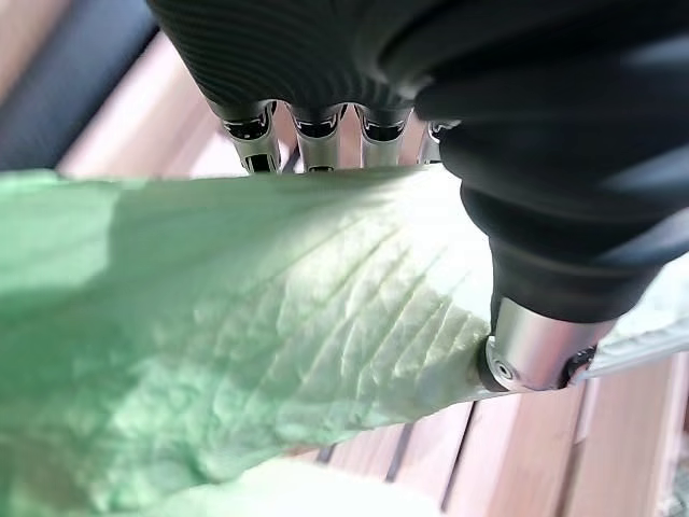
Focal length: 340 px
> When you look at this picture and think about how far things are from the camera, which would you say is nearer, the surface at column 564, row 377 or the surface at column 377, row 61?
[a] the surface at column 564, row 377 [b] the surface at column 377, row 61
[b]
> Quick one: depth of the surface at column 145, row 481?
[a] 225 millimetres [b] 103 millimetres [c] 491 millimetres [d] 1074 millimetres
[b]
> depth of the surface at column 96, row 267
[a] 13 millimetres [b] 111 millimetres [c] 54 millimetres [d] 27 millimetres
[b]
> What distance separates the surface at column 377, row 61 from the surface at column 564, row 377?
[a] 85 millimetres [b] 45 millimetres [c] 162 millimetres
[a]
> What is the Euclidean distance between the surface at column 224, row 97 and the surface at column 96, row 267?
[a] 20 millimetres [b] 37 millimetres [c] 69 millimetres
[c]
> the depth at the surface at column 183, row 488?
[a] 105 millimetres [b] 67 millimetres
[a]
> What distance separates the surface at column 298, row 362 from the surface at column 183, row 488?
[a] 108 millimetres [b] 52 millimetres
[b]
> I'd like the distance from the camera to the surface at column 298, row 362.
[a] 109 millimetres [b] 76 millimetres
[a]
